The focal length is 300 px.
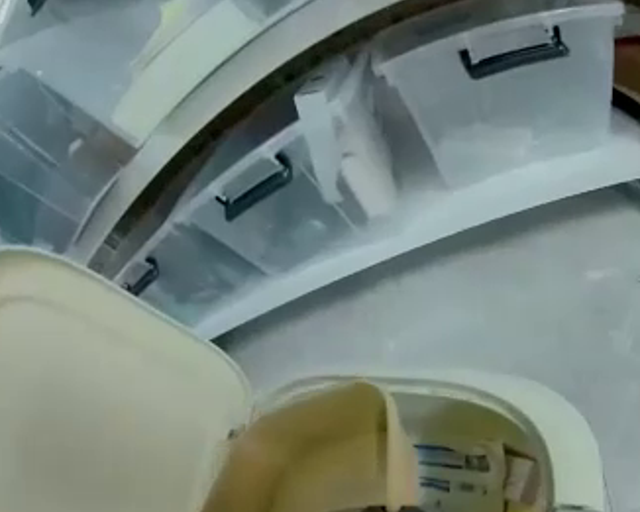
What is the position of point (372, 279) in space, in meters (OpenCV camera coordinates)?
(0.145, 0.064, 0.839)

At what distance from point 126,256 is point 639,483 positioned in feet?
3.978

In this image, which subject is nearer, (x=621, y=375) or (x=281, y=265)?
(x=621, y=375)

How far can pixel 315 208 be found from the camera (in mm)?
643

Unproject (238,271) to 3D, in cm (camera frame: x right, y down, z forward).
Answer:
(-21.5, 3.6, 80.7)

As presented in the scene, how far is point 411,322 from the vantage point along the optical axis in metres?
0.679

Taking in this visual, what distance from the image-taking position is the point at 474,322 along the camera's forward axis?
57.8 centimetres

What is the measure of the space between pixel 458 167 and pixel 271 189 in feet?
1.198

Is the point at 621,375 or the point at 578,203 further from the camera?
the point at 578,203

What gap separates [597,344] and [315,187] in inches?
24.54

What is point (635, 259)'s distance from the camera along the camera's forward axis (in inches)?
16.75

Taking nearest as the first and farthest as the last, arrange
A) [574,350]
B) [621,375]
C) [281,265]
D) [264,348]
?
[621,375]
[574,350]
[281,265]
[264,348]

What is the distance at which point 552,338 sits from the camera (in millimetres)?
450

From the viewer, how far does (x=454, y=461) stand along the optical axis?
295 mm

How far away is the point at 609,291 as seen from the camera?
1.399ft

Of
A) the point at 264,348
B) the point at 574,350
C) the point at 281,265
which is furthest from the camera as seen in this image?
the point at 264,348

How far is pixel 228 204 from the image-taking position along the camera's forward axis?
23.55 inches

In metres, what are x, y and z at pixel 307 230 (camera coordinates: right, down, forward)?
(-0.028, -0.057, 0.689)

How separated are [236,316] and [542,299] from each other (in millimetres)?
814

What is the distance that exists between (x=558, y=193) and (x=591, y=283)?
0.667 ft

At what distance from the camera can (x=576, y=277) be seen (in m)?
0.490

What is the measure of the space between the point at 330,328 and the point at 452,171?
0.515 m

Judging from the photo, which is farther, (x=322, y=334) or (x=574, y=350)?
(x=322, y=334)
